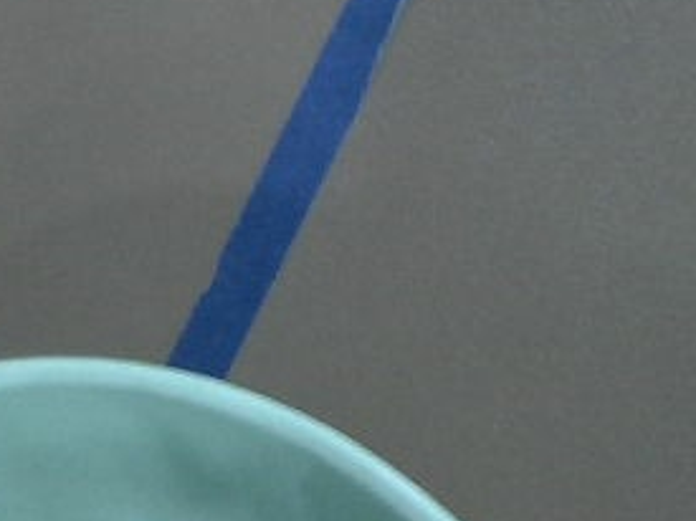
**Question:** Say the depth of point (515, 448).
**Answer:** ~18.6 cm

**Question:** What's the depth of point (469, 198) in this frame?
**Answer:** ~18.9 cm

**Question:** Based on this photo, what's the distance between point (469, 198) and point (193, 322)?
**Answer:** ~5.0 cm

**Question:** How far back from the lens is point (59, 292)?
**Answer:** ~19.6 cm

